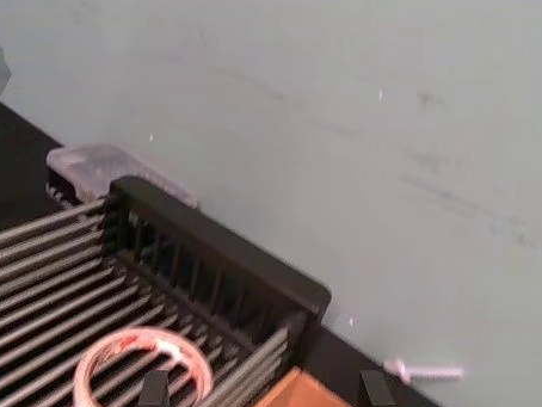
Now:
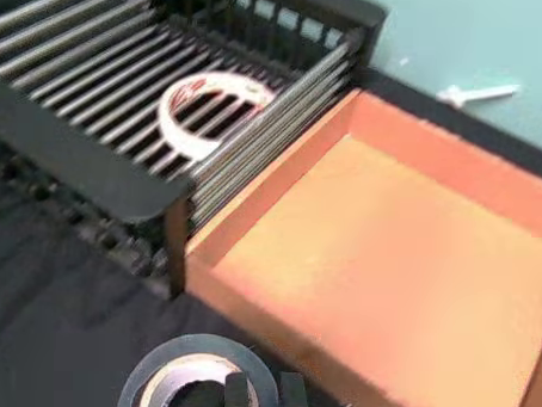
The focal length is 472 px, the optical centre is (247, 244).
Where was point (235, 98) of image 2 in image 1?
[168, 357]
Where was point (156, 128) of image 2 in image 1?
[69, 392]
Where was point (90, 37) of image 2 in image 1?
[23, 272]
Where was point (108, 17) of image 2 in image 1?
[46, 256]
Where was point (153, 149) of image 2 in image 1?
out of view
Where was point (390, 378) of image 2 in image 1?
out of view
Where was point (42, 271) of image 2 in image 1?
out of view
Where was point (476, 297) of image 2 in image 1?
out of view
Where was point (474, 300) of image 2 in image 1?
out of view
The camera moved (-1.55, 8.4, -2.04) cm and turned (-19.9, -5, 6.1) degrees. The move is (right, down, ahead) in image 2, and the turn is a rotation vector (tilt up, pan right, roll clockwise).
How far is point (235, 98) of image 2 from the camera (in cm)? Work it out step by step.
In image 1: (168, 357)
Lens distortion: small
With the camera's turn undone = (168, 357) rotated by (19.9, 5, -6.1) degrees = (215, 196)
Parallax in y = 196 − 98 = 98 px
Pixels from centre = 196 − 244 = -48 px
Depth = (focal length × move down − pixels from centre × move ahead) / parallax = (472 × 8.4 − (-48) × (-2.04)) / 98 = (3964.8 − 97.92) / 98 = 3866.88 / 98 = 39.5 cm
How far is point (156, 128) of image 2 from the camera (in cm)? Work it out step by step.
In image 1: (69, 392)
Lens distortion: small
With the camera's turn undone = (69, 392) rotated by (19.9, 5, -6.1) degrees = (129, 236)
Parallax in y = 236 − 128 = 108 px
Pixels from centre = 236 − 244 = -8 px
Depth = (focal length × move down − pixels from centre × move ahead) / parallax = (472 × 8.4 − (-8) × (-2.04)) / 108 = (3964.8 − 16.32) / 108 = 3948.48 / 108 = 36.6 cm
